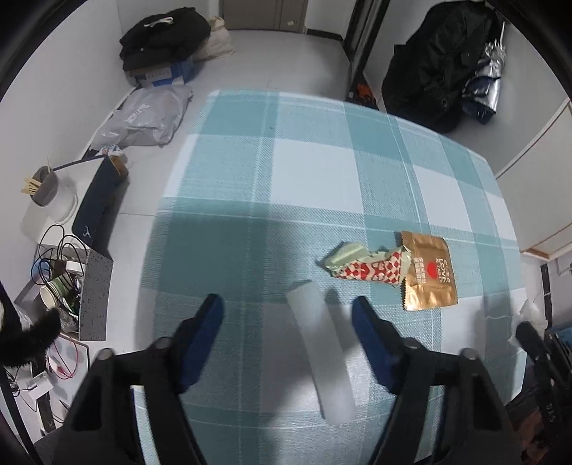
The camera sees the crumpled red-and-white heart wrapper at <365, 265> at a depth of fourteen centimetres.
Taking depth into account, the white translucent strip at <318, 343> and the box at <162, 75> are one hundred thirty-one centimetres apart.
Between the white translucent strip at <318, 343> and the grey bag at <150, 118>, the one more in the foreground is the white translucent strip.
